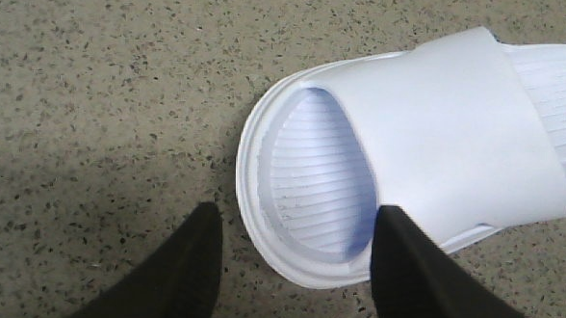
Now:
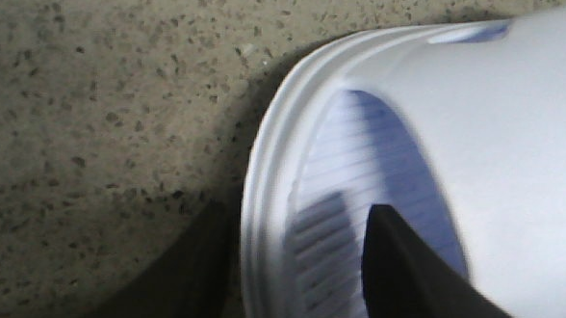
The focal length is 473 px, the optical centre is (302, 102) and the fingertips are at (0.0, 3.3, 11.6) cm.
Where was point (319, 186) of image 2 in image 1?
[289, 144]
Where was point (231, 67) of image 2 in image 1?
[243, 87]
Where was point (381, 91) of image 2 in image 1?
[325, 84]
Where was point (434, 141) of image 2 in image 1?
[354, 106]
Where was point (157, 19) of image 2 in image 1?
[198, 61]
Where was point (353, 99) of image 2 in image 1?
[313, 94]
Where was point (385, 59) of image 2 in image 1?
[331, 69]
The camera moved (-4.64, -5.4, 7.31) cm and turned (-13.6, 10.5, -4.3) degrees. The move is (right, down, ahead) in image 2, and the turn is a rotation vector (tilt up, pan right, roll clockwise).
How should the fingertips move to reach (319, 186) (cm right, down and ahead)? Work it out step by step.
Same point in image 1: (289, 144)
Lens distortion: small
With the camera's turn undone = (289, 144) rotated by (13.6, -10.5, 4.3) degrees = (201, 26)
Shift in y = 26 − 186 = -160 px
Pixels from centre = 26 − 102 = -76 px
Depth = (focal length × move down − pixels from centre × move ahead) / shift = (473 × (-5.4) − (-76) × 7.31) / (-160) = (-2554.2 − (-555.56)) / (-160) = -1998.64 / (-160) = 12.5 cm
Right of the camera = (x − centre x) × depth / focal length = (319 − 302) × 12.5 / 473 = 0.4 cm
Down from the camera = (y − centre y) × depth / focal length = (186 − 102) × 12.5 / 473 = 2.2 cm
From the fingertips = (right, down, depth) − fingertips = (0.4, 2.2, 12.5) − (0.0, 3.3, 11.6) = (0.4, -1.1, 0.9) cm
Between the fingers? maybe
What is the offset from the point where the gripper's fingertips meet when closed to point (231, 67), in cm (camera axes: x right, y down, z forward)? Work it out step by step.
Same point in image 1: (243, 87)
Lens distortion: small
With the camera's turn undone = (243, 87) rotated by (13.6, -10.5, 4.3) degrees = (153, -40)
Shift in y = -40 − 67 = -107 px
Pixels from centre = -40 − 102 = -142 px
Depth = (focal length × move down − pixels from centre × move ahead) / shift = (473 × (-5.4) − (-142) × 7.31) / (-107) = (-2554.2 − (-1038.02)) / (-107) = -1516.18 / (-107) = 14.2 cm
Right of the camera = (x − centre x) × depth / focal length = (231 − 302) × 14.2 / 473 = -2.1 cm
Down from the camera = (y − centre y) × depth / focal length = (67 − 102) × 14.2 / 473 = -1.1 cm
From the fingertips = (right, down, depth) − fingertips = (-2.1, -1.1, 14.2) − (0.0, 3.3, 11.6) = (-2.1, -4.4, 2.6) cm
Between the fingers? no
